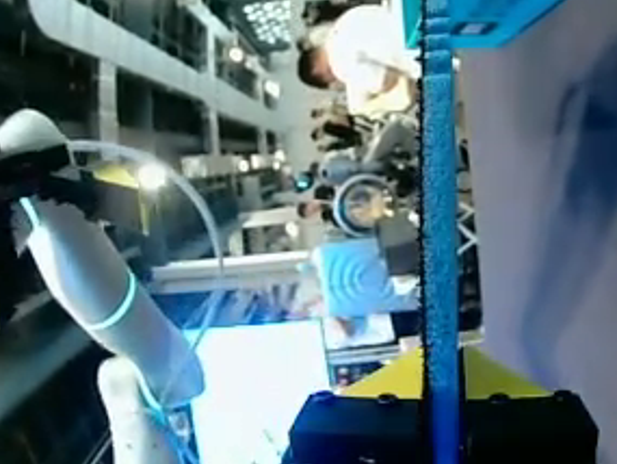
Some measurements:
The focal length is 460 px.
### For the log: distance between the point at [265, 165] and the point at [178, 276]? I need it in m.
2.42m

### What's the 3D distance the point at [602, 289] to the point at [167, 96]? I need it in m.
8.24m

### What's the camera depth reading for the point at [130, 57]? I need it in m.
6.82m

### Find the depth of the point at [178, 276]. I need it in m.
7.38m

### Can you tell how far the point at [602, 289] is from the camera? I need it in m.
0.39m

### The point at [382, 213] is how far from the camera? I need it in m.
3.24m

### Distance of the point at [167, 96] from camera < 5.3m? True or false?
false

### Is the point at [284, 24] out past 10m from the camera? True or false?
false

